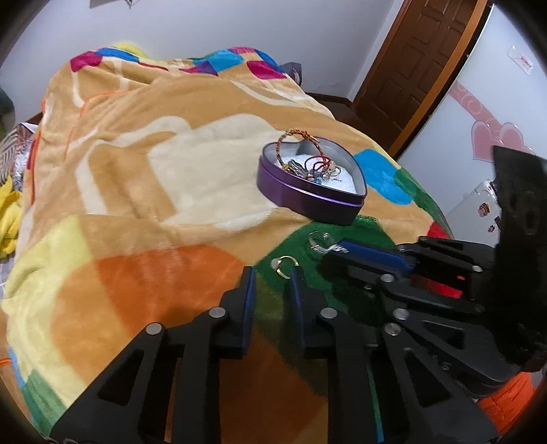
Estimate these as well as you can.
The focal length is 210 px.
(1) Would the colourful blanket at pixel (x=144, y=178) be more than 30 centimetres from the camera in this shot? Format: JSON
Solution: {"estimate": false}
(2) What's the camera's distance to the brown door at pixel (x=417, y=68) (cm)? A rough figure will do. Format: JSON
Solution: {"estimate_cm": 111}
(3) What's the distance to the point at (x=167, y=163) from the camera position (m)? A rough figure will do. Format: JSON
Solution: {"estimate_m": 0.18}
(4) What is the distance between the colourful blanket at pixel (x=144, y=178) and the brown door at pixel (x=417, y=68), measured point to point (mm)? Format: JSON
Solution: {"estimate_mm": 2061}
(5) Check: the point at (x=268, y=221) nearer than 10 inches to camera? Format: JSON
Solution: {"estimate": true}
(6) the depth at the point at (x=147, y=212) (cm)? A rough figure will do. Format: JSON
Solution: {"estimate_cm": 15}
